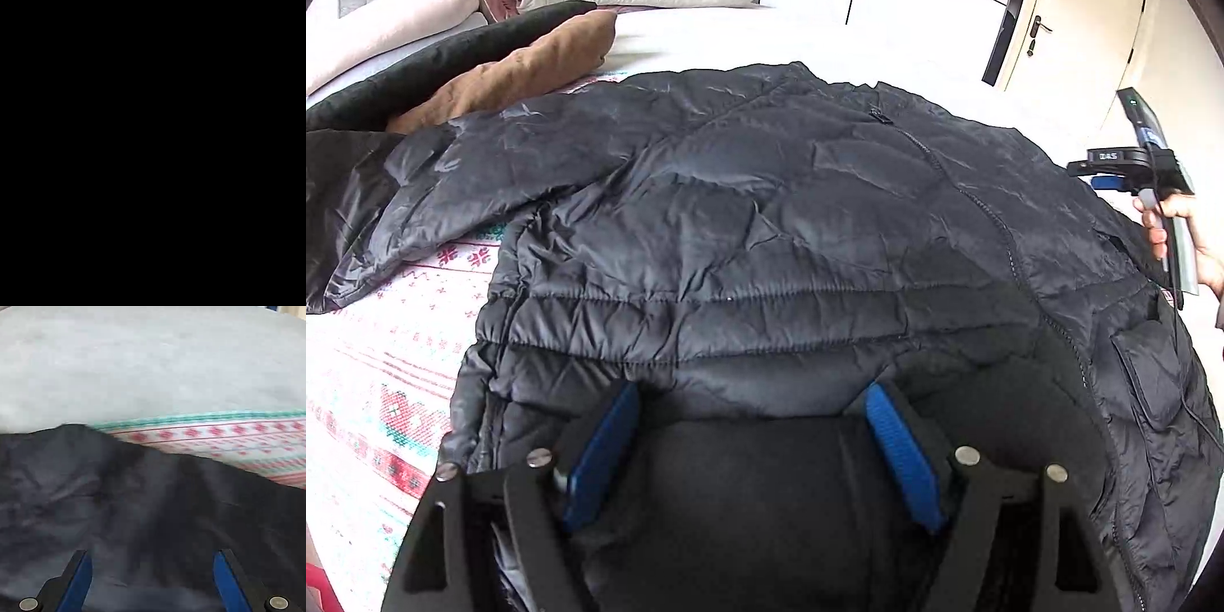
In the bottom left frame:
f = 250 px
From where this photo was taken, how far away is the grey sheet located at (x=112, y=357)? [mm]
387 mm.
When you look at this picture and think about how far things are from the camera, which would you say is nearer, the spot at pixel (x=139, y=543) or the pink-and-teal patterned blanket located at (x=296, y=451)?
The spot at pixel (x=139, y=543).
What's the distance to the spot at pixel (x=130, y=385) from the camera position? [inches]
12.7 in.
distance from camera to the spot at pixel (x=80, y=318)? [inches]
22.4 in.
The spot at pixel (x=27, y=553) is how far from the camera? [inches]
6.6 in.
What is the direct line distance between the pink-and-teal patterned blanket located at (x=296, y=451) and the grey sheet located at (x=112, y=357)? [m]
0.306 m.
